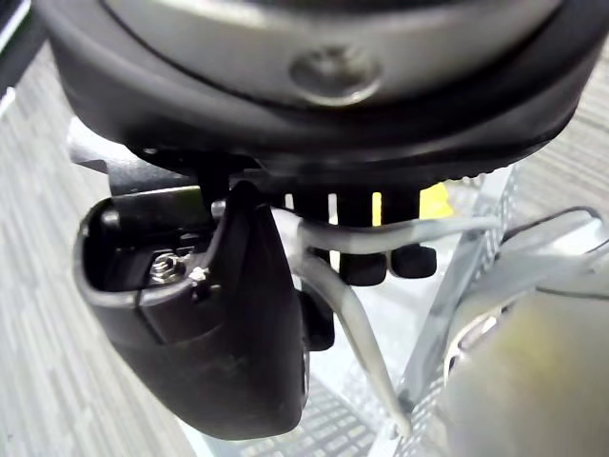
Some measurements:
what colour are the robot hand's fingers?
black
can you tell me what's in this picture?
a black robot hand is reaching over a pale basket with holes in its sides, with something yellow behind its fingers and a grey streaky surface around it.
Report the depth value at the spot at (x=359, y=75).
47 mm.
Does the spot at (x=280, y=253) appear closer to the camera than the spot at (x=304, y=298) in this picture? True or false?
True.
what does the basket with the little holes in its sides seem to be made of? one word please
plastic
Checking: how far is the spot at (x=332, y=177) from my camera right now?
71 mm.
